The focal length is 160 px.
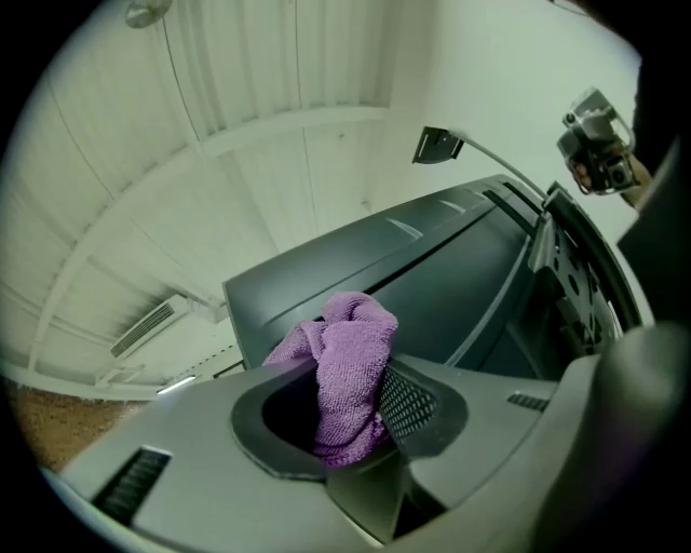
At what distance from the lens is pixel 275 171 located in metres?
1.140

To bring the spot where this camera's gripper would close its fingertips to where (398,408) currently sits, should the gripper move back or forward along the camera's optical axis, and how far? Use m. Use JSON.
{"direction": "back", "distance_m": 0.032}

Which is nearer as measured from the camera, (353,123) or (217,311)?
(353,123)

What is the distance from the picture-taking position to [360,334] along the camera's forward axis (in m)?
0.095

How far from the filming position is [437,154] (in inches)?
15.98

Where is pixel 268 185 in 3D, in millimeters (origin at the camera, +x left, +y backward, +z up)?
(652, -1193, 759)

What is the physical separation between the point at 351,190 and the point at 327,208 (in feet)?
1.168

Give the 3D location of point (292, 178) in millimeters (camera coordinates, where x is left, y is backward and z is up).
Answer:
(474, -1274, 852)

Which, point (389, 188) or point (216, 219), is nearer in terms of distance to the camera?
point (216, 219)

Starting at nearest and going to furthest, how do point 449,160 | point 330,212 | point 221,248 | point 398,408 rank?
point 398,408 < point 449,160 < point 221,248 < point 330,212

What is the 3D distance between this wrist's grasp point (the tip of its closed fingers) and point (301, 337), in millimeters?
40

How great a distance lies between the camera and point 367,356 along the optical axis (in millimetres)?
89

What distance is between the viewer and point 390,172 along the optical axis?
1.419 metres

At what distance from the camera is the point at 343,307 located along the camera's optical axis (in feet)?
0.360

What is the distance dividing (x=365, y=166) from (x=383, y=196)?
1.278 feet

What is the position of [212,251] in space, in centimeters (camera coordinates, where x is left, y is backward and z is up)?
(127.0, -128.5, 23.0)

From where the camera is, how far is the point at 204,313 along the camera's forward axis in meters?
1.507

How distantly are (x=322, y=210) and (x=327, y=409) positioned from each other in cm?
189.9

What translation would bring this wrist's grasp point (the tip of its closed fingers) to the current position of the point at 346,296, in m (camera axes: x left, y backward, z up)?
(0.008, -0.004, 0.038)

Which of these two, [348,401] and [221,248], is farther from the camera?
[221,248]

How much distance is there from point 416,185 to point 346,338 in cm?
156.0

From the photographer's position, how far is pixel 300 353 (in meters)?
0.099

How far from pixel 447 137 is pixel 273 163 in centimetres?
123.4

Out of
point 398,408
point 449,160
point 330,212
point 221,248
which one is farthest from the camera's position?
point 330,212

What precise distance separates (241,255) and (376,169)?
5.600 feet

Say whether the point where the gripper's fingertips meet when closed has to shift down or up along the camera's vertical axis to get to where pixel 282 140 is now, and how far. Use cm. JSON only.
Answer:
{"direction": "up", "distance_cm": 106.6}

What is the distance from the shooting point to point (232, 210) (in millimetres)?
1154
